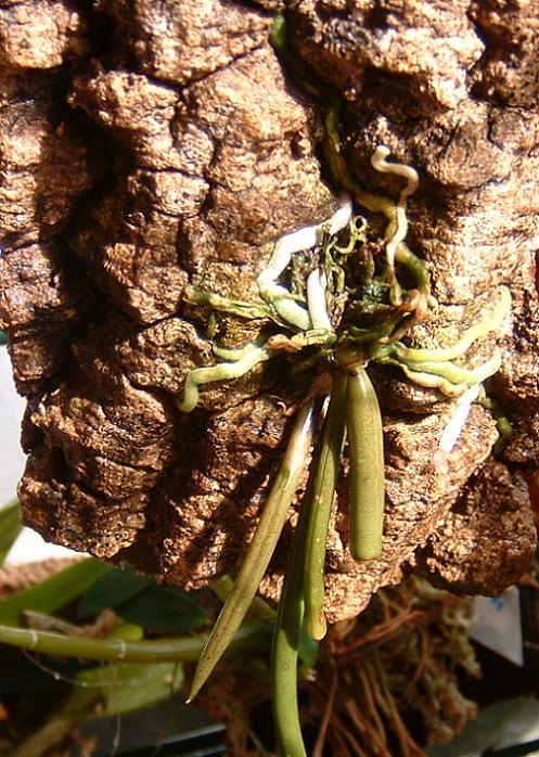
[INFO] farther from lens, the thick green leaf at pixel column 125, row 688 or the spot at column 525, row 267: the thick green leaf at pixel column 125, row 688
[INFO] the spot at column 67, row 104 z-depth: 19.5 centimeters
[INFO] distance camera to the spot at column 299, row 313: 19.9 centimeters
